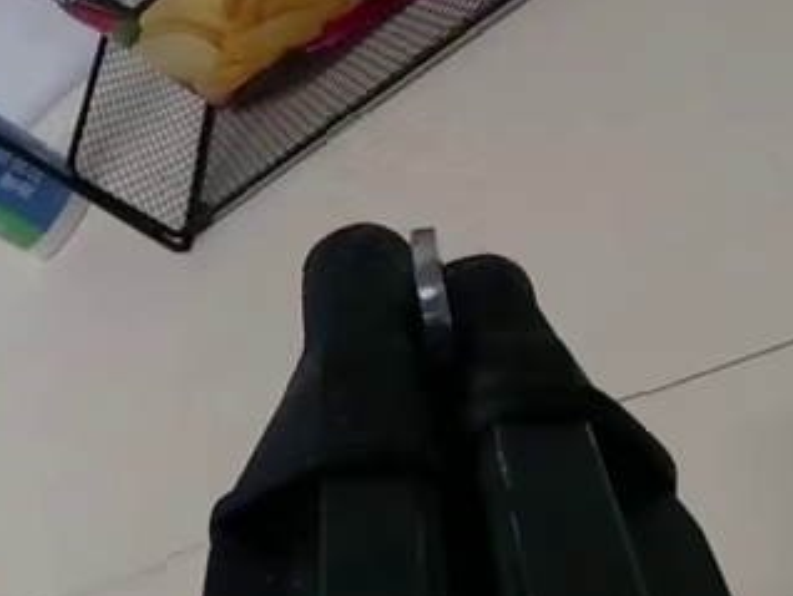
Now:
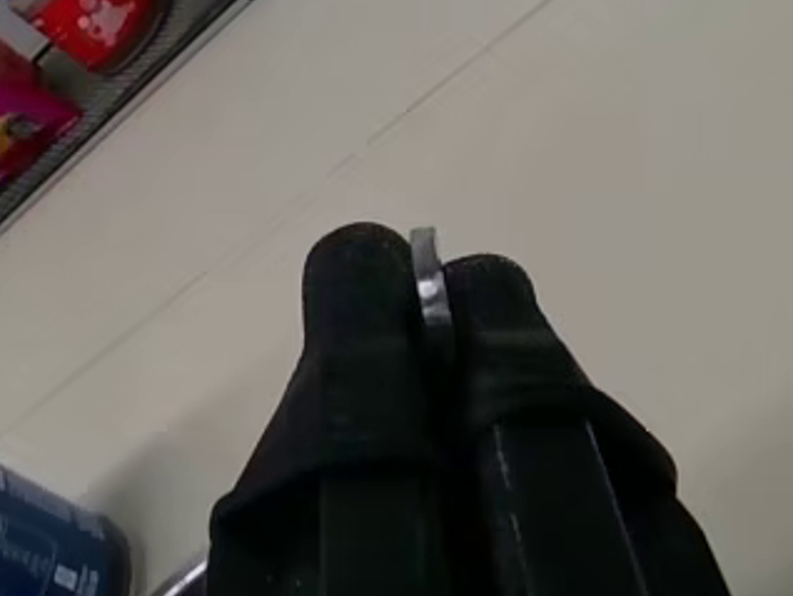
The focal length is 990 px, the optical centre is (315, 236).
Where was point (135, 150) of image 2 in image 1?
[574, 50]
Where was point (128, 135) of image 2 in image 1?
[553, 21]
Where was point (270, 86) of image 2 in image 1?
out of view
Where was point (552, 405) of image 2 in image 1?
on the gripper
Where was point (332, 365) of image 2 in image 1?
on the gripper
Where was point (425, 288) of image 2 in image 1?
on the gripper
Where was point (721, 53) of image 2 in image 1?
out of view
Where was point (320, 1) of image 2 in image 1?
out of view
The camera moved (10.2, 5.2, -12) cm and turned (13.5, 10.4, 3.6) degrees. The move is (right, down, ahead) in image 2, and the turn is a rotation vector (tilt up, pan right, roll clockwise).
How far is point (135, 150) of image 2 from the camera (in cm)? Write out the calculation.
Match in image 1: (574, 50)
Lens distortion: small
Without the rotation = (574, 50) rotated by (-13.5, -10.4, -3.6) degrees = (381, 278)
Parallax in x = 381 - 135 = 246 px
Pixels from centre = 381 - 315 = 66 px
Depth = (focal length · move right - pixels from centre · move ahead) / parallax = (990 · 10.2 - 66 · (-12)) / 246 = (10098 - (-792)) / 246 = 10890 / 246 = 44.3 cm
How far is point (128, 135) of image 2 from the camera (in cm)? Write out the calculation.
Match in image 1: (553, 21)
Lens distortion: small
Without the rotation = (553, 21) rotated by (-13.5, -10.4, -3.6) degrees = (359, 252)
Parallax in x = 359 - 128 = 231 px
Pixels from centre = 359 - 315 = 44 px
Depth = (focal length · move right - pixels from centre · move ahead) / parallax = (990 · 10.2 - 44 · (-12)) / 231 = (10098 - (-528)) / 231 = 10626 / 231 = 46.0 cm
